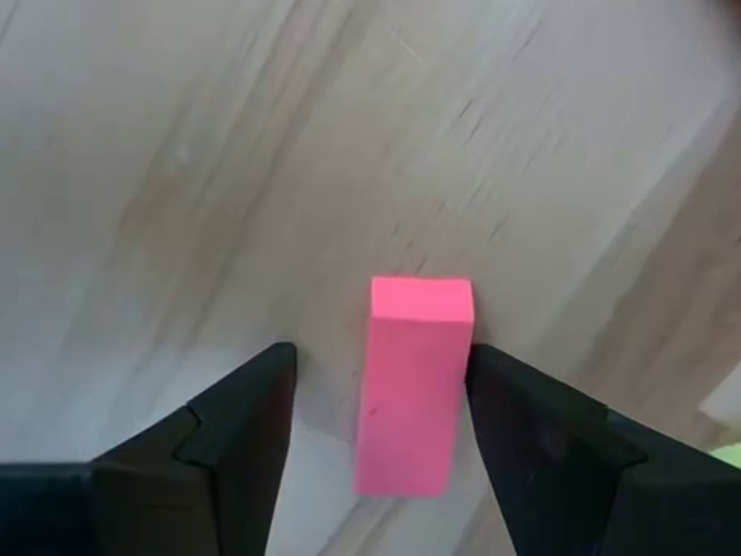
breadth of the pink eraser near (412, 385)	0.8 inches
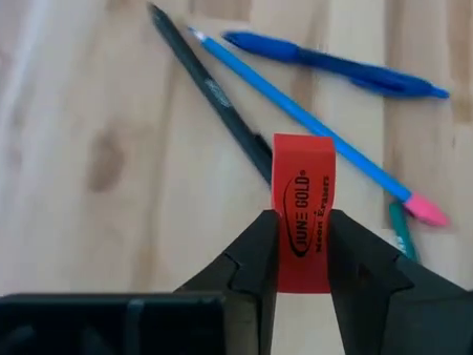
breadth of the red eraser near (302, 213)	0.6 inches
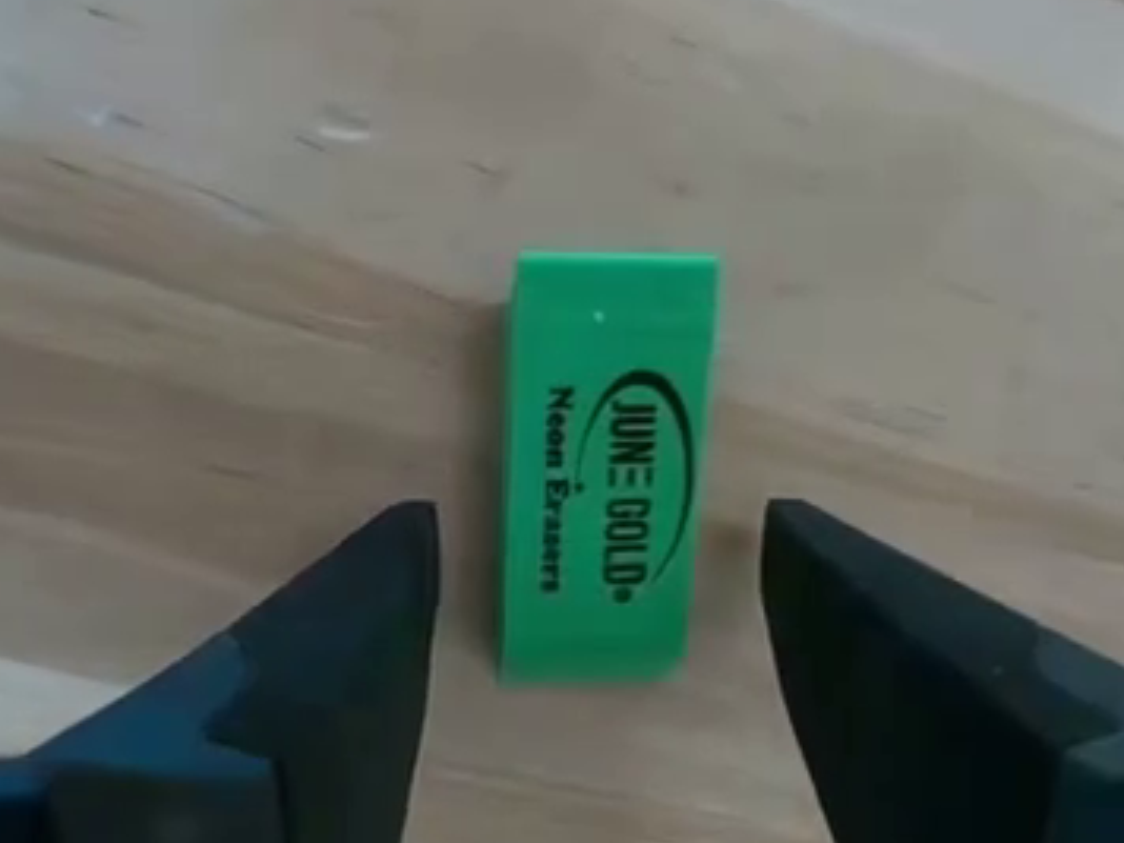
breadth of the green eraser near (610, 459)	0.8 inches
